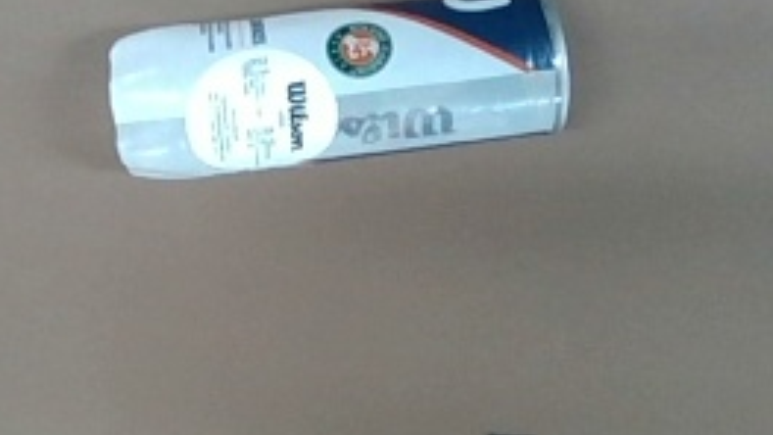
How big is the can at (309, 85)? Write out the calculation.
Actual size: about 21.3 cm
Edge pixels: (111, 110), (566, 54)
Size in pixels = sqrt((566 - 111)^2 + (110 - 54)^2) = 458 px
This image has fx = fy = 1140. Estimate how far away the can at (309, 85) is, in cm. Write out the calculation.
Distance from the camera = focal length * actual size / size in pixels = 1140 * 21.3 / 458 = 53.0 cm
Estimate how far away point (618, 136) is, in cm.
59.9
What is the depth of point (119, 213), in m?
0.606
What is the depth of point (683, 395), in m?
0.620
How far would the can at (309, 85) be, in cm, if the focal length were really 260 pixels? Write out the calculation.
Distance from the camera = focal length * actual size / size in pixels = 260 * 21.3 / 458 = 12.1 cm
